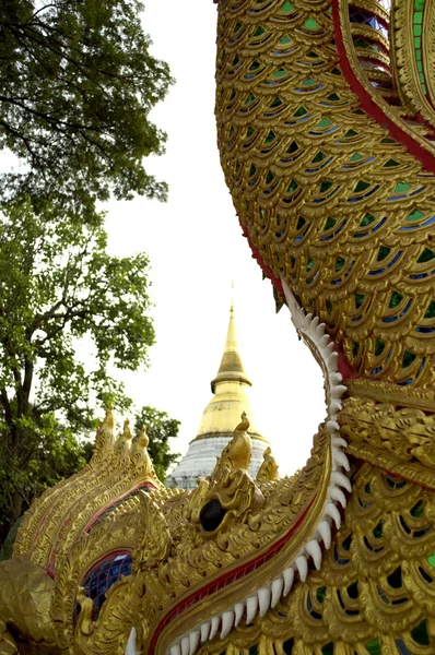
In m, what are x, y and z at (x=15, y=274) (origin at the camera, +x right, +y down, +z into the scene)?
(-2.75, -0.72, 9.72)

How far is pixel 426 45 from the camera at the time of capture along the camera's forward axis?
6.14 feet

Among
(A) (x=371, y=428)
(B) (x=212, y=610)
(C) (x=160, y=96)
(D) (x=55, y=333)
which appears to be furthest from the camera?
(D) (x=55, y=333)

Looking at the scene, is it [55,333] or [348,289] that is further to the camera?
[55,333]

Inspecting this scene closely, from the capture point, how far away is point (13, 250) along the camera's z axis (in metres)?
10.0

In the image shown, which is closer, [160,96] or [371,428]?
[371,428]

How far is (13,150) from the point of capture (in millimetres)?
5688

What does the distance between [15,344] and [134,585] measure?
315 inches

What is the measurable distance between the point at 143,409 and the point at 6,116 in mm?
5931

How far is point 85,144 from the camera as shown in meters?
5.55

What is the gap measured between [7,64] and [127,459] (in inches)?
135

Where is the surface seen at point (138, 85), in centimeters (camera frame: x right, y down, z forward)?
(-60, -185, 543)

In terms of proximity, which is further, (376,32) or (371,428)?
(376,32)

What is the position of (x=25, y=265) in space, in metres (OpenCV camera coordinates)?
(-2.82, -0.91, 10.47)

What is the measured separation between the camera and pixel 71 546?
2.42 metres

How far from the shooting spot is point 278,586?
4.75 feet

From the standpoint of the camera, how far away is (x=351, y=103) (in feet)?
5.72

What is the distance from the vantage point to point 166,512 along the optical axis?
6.60 feet

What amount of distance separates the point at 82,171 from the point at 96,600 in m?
4.20

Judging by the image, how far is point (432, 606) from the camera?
117 cm

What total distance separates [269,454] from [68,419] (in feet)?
26.4

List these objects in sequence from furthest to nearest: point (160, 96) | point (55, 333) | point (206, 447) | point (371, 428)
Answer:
1. point (206, 447)
2. point (55, 333)
3. point (160, 96)
4. point (371, 428)

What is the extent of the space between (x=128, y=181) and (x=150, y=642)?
4.48 m
